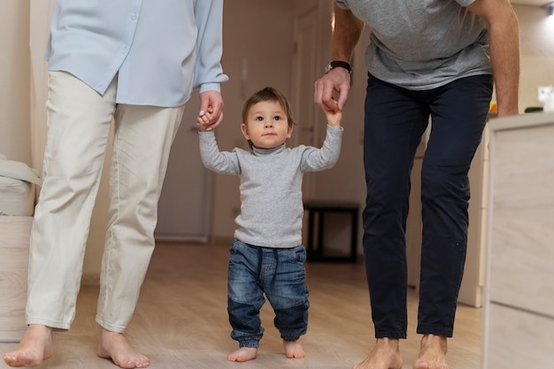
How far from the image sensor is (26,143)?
10.6 ft

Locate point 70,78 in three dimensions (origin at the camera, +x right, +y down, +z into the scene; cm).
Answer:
(-45, -23, 171)

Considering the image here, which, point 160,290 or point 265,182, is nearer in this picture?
point 265,182

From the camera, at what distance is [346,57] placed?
207cm

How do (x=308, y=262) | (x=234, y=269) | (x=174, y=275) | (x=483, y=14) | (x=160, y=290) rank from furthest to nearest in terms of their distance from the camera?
1. (x=308, y=262)
2. (x=174, y=275)
3. (x=160, y=290)
4. (x=234, y=269)
5. (x=483, y=14)

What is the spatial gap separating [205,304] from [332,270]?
198cm

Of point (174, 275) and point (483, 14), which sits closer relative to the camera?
point (483, 14)

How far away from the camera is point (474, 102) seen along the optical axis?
5.85 ft

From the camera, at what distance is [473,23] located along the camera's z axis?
178 centimetres

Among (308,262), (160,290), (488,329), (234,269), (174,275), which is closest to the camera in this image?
(488,329)

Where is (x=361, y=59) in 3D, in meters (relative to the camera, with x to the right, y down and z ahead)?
(0.62, -0.91, 5.75)

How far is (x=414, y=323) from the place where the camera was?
272 cm

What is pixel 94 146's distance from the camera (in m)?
1.74

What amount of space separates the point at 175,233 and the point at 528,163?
6.28 metres

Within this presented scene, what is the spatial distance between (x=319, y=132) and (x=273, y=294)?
14.8 feet

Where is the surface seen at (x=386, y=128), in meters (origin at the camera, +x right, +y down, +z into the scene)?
(0.26, -0.13, 1.89)

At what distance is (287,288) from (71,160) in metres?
0.66

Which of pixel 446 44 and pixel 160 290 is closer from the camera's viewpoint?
pixel 446 44

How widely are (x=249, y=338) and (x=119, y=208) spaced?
0.48 meters

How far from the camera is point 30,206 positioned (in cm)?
222

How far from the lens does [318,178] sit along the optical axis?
6.63 metres

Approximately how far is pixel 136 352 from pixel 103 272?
0.68 feet

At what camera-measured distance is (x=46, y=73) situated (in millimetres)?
3080
